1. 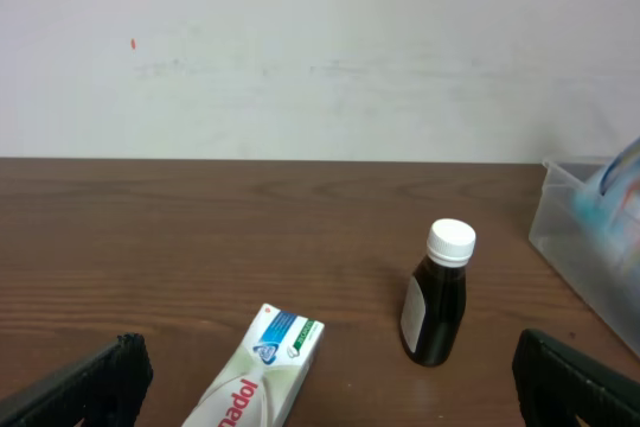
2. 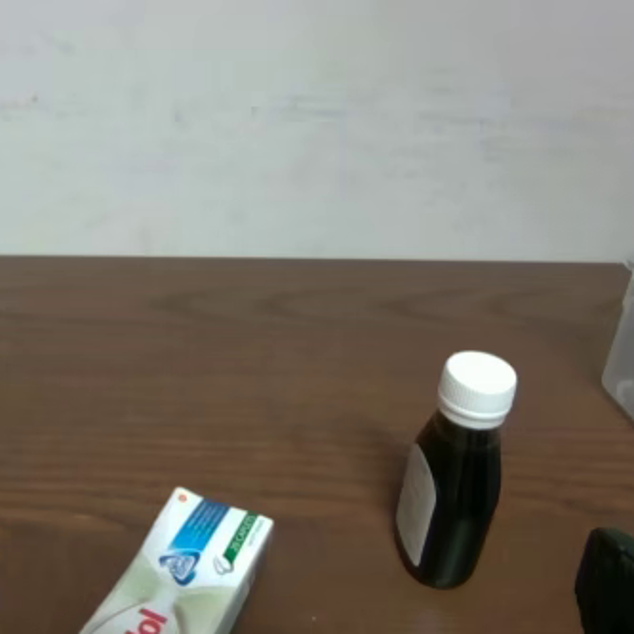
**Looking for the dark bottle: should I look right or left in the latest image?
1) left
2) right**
2) right

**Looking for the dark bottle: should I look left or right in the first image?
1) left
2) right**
2) right

